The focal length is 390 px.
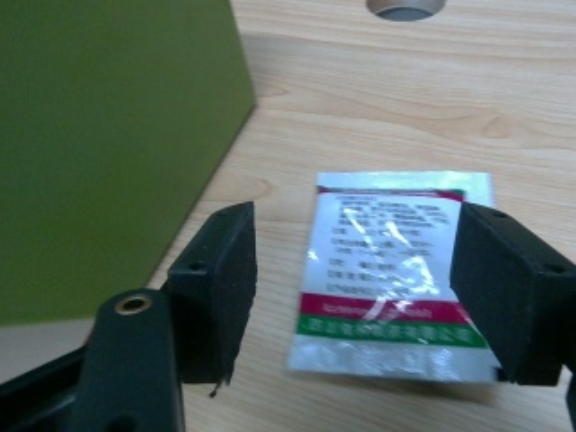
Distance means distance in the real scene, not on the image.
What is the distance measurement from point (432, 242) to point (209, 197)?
96 millimetres

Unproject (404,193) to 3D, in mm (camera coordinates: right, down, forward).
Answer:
(47, -9, 153)

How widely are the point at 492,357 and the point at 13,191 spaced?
0.134 m

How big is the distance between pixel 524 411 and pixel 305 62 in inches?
7.70

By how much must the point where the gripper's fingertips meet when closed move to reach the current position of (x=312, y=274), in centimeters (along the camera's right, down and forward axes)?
(-0.8, 1.2, 2.4)

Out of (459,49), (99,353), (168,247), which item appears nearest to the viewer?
(99,353)

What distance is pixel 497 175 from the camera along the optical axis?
0.520 ft

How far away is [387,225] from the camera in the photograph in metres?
0.143

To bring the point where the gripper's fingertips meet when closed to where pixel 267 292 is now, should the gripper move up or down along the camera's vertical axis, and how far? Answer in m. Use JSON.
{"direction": "down", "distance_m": 0.020}

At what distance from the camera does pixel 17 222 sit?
0.101 meters

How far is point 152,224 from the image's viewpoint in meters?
0.148

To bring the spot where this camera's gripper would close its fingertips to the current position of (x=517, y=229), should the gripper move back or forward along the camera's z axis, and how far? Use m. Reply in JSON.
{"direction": "back", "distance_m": 0.032}

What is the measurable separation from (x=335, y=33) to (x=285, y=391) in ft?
0.674

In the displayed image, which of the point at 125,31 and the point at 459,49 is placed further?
the point at 459,49

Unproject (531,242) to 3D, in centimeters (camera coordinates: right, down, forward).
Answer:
(4.8, 0.5, 7.4)

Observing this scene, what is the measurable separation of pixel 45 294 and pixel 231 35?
0.402ft

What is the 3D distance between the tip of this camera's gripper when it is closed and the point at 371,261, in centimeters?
2.8

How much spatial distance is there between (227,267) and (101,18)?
0.082 metres

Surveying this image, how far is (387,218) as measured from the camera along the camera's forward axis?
0.145 meters

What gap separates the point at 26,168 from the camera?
0.326ft

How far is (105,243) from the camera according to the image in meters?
0.129

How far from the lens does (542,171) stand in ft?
0.512

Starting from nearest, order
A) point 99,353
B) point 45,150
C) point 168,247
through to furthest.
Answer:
point 99,353 → point 45,150 → point 168,247

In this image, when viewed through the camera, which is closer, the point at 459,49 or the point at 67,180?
the point at 67,180

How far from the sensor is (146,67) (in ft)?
0.422

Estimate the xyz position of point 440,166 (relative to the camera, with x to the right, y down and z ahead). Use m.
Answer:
(0.066, -0.022, 0.166)

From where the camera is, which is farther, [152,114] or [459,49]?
[459,49]
